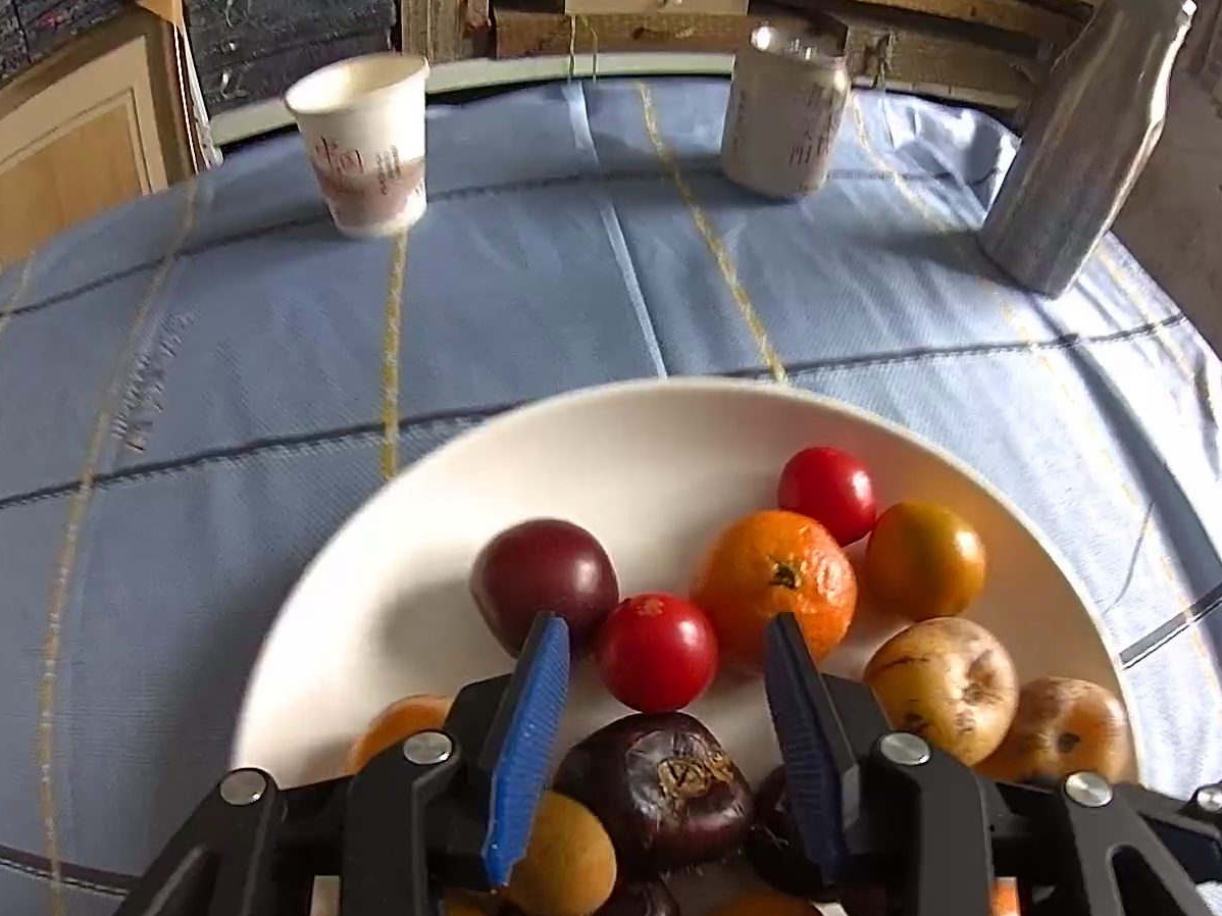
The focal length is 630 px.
- Does moving the can located at (x=788, y=83) leftward, as the camera sees it, eat into the gap between it and the silver bottle located at (x=1095, y=123)?
- no
- Were the photo reflected across its horizontal midline, where would the paper cup located at (x=358, y=110) end up, left or right?
- left
- To make 'the red tomato located at (x=659, y=644) is ___ the camera than the silver bottle located at (x=1095, y=123)' true, which would you put in the blank, farther from or closer to?
- closer to
- Which vertical rule-of-thirds line is the silver bottle located at (x=1095, y=123) farther from: left or right?
- left
- On the horizontal interval spanning the centers of the paper cup located at (x=358, y=110) and the red tomato located at (x=659, y=644), which end, right or left, is the red tomato located at (x=659, y=644) at?
- right
